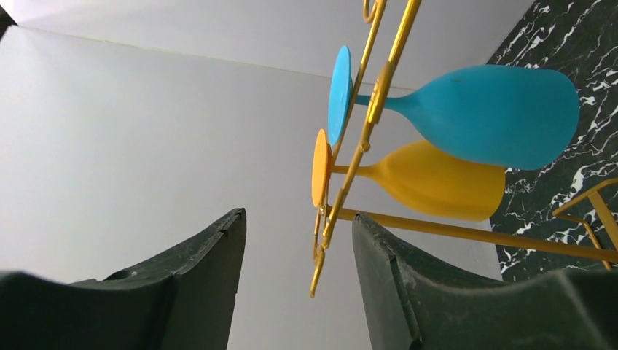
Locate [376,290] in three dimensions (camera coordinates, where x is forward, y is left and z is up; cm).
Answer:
(9.9, -2.3, -3.5)

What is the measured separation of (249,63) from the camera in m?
0.677

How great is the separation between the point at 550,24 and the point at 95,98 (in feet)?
2.594

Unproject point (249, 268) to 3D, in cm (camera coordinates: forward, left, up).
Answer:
(48.9, 8.3, -14.1)

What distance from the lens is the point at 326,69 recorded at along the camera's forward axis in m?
0.680

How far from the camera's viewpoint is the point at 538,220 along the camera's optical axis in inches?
17.66

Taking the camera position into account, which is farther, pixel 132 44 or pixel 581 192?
pixel 132 44

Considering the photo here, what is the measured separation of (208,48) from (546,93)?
1.986 ft

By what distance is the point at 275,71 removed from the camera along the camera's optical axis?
679 millimetres

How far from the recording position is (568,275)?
0.111 feet

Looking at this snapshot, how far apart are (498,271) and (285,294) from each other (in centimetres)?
35.3

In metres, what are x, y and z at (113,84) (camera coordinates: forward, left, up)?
(0.614, 0.374, 0.183)

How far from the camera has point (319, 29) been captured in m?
0.597

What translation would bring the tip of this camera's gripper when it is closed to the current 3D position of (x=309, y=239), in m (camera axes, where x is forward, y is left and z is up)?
(0.370, -0.012, -0.083)

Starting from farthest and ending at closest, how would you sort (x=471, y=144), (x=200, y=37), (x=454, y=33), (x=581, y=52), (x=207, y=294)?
1. (x=200, y=37)
2. (x=454, y=33)
3. (x=581, y=52)
4. (x=471, y=144)
5. (x=207, y=294)

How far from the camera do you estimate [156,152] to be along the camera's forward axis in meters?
0.566

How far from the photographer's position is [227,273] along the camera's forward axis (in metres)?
0.108

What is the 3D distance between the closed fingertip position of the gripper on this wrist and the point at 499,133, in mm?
171

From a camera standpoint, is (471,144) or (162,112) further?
(162,112)

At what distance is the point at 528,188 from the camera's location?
1.558ft

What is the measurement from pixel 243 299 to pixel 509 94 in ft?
1.364

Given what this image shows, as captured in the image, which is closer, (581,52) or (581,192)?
(581,192)

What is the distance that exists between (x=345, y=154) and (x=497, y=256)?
312 mm

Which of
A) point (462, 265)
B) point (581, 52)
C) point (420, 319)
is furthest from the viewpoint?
point (462, 265)

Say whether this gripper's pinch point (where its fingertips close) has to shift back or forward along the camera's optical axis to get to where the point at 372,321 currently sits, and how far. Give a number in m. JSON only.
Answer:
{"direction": "back", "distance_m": 0.044}

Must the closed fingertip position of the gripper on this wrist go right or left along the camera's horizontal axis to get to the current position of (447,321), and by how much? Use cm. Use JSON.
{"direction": "right", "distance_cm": 2.7}

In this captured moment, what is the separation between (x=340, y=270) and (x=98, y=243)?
38.2 centimetres
